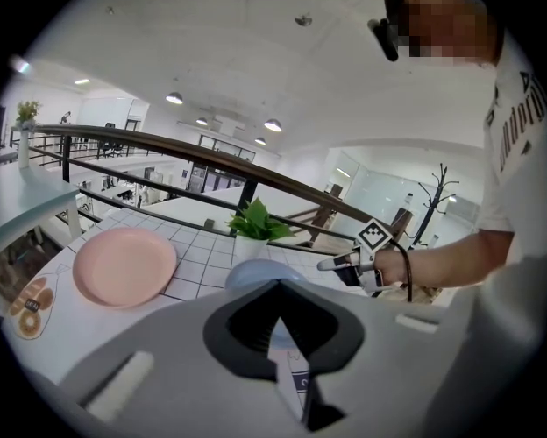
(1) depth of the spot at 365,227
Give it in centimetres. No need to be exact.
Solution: Roughly 28 centimetres.
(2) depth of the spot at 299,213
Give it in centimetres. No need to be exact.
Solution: Roughly 241 centimetres.
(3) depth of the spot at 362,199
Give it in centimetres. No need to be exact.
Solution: Roughly 353 centimetres.
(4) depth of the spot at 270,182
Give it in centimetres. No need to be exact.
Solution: Roughly 63 centimetres.
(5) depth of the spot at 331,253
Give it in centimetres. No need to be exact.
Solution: Roughly 99 centimetres.
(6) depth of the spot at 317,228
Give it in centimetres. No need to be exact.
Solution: Roughly 85 centimetres.
